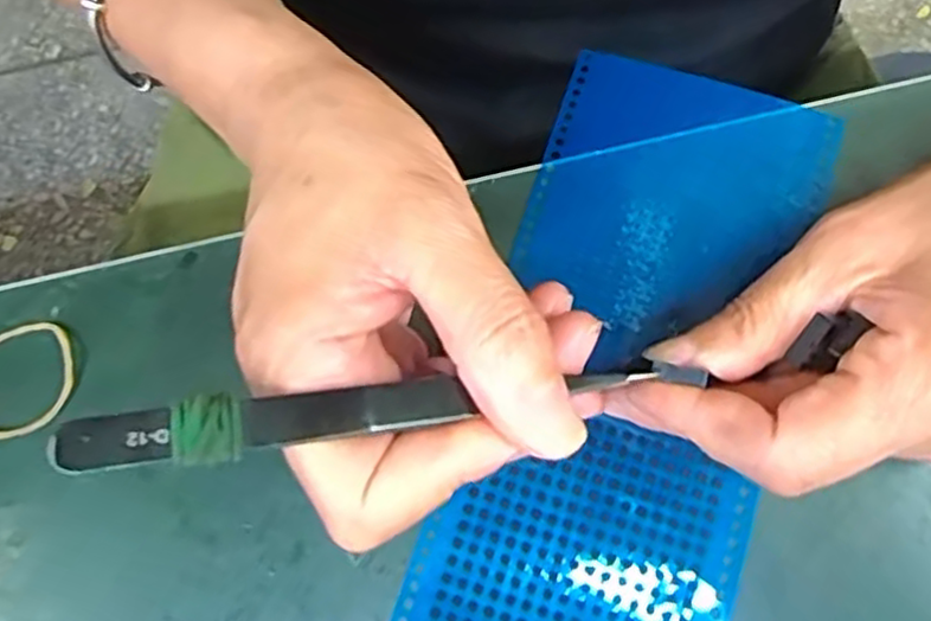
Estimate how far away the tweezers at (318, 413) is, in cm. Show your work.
Edges: (61, 471), (657, 370)
Real size across the line of sight ≈ 12.7 cm
Apparent size = √((657 − 61)² + (471 − 370)²) = 604 px
Focal length ≈ 800 px
Depth = focal length × real size ÷ apparent size = 800 × 12.7 ÷ 604 = 16.8 cm
